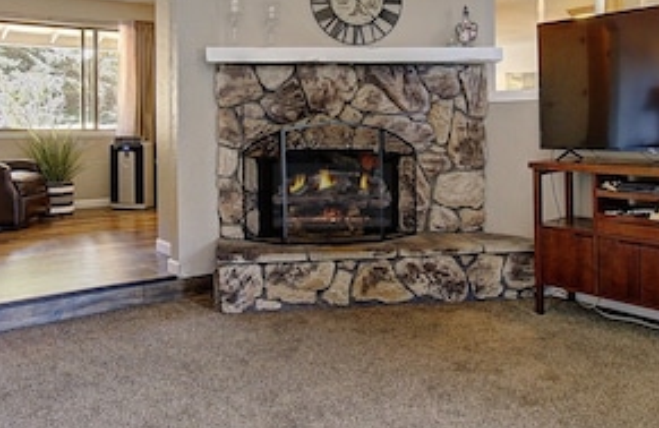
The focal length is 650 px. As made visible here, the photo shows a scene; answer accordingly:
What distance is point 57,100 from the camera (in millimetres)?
7576

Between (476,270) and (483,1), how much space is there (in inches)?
77.4

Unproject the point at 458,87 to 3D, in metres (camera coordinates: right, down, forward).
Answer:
(0.92, -0.92, 4.61)

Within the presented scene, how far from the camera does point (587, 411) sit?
106 inches

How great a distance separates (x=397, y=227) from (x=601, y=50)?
1807 mm

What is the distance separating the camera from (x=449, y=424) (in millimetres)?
2579

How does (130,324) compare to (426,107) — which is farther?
(426,107)

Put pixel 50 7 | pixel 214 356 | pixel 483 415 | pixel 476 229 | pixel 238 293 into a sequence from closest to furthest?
1. pixel 483 415
2. pixel 214 356
3. pixel 238 293
4. pixel 476 229
5. pixel 50 7

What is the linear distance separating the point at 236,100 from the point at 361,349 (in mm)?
1925

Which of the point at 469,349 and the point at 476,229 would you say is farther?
the point at 476,229

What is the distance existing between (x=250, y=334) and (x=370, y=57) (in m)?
1.98

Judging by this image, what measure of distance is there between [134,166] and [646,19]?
568cm

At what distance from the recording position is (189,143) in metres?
4.32

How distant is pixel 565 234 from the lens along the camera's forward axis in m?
3.88

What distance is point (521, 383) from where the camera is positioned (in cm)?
296

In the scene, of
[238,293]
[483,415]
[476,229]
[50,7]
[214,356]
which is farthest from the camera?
[50,7]

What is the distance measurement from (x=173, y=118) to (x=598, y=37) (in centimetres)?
274

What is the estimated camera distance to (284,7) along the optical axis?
4.42 meters

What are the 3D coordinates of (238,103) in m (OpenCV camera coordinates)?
(-0.62, -0.77, 4.39)

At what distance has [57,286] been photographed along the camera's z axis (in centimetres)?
409

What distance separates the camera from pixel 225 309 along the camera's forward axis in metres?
4.01

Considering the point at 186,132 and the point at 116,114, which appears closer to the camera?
the point at 186,132

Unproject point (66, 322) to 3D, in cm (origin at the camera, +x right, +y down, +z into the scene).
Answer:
(-151, 60, 382)
